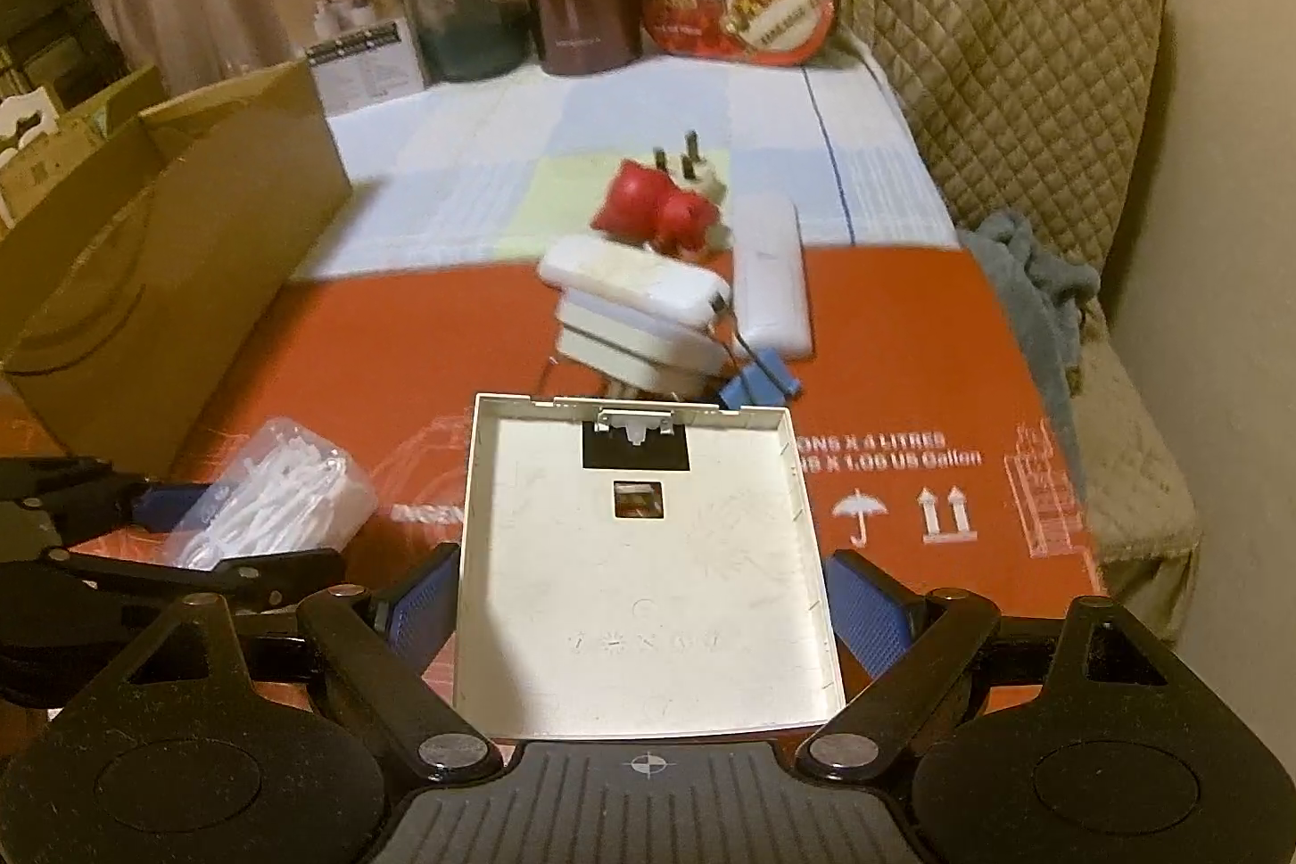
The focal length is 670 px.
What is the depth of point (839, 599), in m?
0.117
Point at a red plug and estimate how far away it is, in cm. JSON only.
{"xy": [650, 206], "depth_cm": 38.2}
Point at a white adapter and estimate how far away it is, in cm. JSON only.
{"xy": [641, 335], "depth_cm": 26.8}
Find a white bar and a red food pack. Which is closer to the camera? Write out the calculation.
White bar: at (771, 282), depth ~ 34.7 cm
Red food pack: at (739, 5), depth ~ 56.9 cm
Depths: 34.7 < 56.9
Closer: white bar
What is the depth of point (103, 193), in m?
0.420
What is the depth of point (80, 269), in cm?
24.1
